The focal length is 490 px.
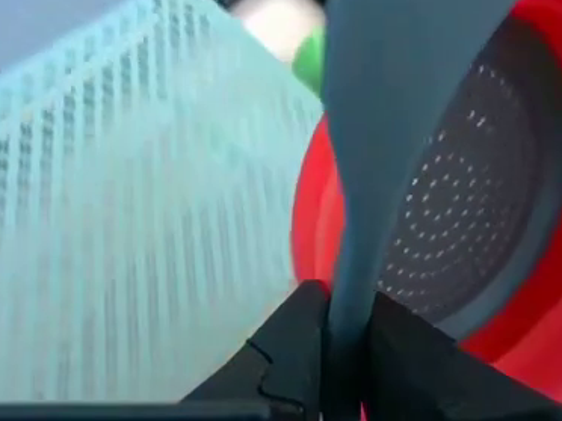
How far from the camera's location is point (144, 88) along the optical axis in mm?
328

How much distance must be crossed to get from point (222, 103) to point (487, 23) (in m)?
0.285

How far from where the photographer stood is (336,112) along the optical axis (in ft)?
0.250

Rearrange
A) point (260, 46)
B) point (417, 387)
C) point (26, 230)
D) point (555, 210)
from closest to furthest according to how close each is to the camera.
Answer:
point (417, 387) < point (555, 210) < point (26, 230) < point (260, 46)

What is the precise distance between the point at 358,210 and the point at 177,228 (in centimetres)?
23.3

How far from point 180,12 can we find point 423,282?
286 mm

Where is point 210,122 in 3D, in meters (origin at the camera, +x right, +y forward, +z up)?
(-0.048, 0.337, 0.060)

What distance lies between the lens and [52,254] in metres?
0.272

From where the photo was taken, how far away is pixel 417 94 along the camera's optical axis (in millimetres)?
77

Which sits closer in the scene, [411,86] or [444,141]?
[411,86]

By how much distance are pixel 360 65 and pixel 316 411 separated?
5.3 cm

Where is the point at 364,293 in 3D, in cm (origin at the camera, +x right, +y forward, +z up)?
(1.5, 8.8, -1.5)

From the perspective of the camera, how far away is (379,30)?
0.073 metres

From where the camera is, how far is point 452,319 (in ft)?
0.587

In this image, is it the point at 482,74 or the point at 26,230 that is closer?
the point at 482,74

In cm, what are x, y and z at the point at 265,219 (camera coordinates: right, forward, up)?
(-1.0, 32.5, -0.6)

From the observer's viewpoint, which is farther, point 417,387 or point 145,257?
point 145,257

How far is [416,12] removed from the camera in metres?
0.073

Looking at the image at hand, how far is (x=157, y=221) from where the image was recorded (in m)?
0.299

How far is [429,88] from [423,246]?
9.6cm

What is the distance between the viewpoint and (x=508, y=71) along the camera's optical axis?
155 mm

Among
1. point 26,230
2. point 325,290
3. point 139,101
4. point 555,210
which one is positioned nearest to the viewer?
point 325,290

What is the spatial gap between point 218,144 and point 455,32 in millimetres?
268
